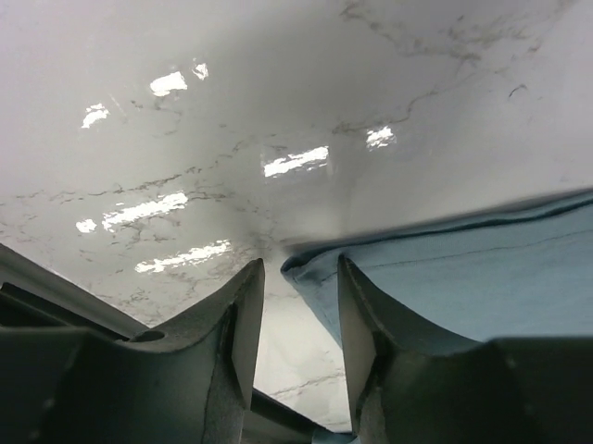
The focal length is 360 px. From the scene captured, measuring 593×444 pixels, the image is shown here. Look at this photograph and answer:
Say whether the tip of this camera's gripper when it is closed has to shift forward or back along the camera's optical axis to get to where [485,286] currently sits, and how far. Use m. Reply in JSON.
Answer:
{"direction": "forward", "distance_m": 0.024}

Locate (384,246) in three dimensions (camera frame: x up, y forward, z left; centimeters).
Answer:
(-0.9, 14.5, -3.3)

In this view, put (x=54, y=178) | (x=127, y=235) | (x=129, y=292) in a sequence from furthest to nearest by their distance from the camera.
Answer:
(x=129, y=292) > (x=127, y=235) > (x=54, y=178)

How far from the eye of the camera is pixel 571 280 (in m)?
0.169

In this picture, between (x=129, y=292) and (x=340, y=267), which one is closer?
(x=340, y=267)

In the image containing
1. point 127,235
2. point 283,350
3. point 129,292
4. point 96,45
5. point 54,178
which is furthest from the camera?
point 283,350

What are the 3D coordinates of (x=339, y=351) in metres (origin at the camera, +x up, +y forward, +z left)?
(-0.085, 0.238, -0.025)

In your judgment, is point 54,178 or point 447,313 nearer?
point 54,178

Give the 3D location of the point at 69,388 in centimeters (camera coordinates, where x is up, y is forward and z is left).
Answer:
(-1.5, 3.3, 2.1)

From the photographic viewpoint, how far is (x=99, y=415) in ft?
0.124

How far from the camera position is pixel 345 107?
98 millimetres

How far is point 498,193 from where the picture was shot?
0.125 metres

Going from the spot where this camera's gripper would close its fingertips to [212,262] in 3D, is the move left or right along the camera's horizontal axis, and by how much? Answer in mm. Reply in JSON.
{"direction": "left", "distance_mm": 36}

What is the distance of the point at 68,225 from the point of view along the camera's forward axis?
134 millimetres

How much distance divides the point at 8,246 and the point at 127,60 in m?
0.106

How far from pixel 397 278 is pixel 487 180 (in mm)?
63

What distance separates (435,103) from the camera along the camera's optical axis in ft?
0.320

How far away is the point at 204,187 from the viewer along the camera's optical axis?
0.120 metres

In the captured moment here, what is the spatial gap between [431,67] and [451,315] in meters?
0.147

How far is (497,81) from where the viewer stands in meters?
0.093

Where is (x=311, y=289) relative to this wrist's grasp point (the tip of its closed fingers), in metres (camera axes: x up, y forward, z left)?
(-0.012, 0.020, -0.006)

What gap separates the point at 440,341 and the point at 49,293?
0.181 metres

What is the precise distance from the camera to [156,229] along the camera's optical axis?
0.137 metres

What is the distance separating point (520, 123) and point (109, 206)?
0.440 feet

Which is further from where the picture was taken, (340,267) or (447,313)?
(447,313)

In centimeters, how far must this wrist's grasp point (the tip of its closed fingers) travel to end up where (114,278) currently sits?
8.5

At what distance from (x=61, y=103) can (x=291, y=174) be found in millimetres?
66
